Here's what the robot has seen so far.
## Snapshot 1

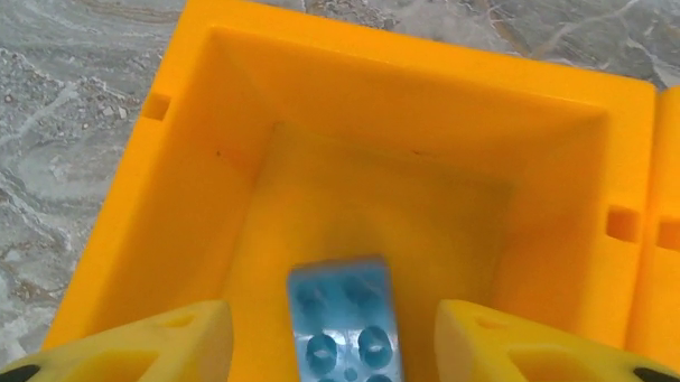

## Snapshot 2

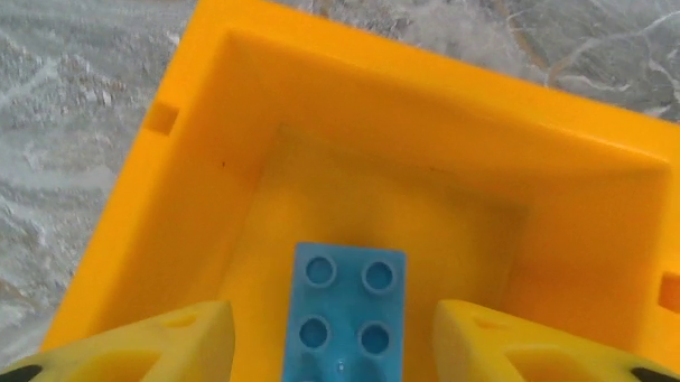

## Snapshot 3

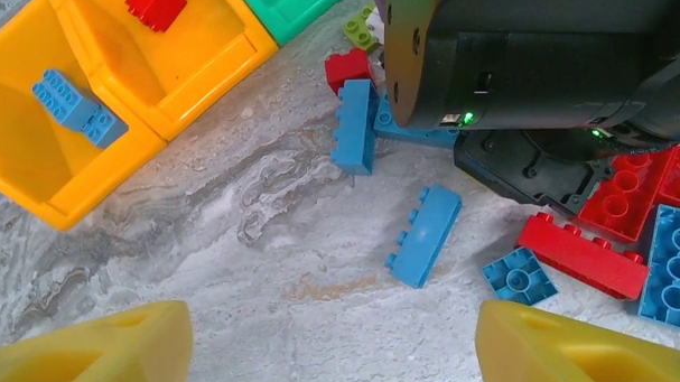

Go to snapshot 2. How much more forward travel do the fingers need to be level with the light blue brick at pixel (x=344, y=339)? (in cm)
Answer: Roughly 0.7 cm
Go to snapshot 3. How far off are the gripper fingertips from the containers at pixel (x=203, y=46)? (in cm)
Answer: Roughly 36.6 cm
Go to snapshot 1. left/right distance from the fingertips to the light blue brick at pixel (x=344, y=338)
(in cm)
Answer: Right 0.4 cm
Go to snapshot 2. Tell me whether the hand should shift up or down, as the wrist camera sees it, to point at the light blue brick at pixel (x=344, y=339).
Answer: Down
